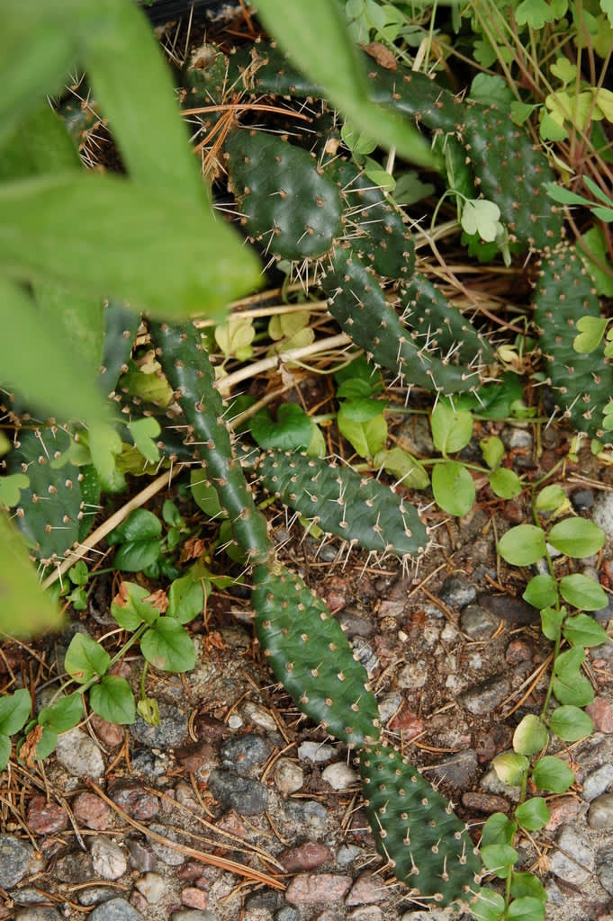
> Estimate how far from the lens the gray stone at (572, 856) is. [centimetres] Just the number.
63.4
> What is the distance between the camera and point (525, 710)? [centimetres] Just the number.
66.4
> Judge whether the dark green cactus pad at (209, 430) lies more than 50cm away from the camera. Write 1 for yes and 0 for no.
1
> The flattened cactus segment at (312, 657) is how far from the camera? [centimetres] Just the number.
61.9
